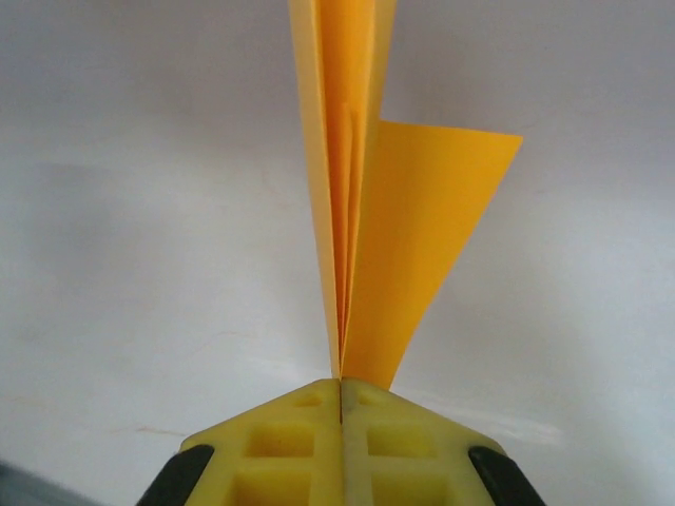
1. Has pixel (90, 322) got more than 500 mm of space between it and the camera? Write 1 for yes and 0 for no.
0
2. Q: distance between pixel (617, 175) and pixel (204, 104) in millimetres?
About 213 mm
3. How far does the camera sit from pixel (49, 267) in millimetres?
About 293 mm
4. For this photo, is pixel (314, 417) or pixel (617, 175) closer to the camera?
Pixel (314, 417)
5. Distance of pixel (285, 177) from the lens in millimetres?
About 225 mm
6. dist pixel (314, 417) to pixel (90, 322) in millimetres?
About 268 mm
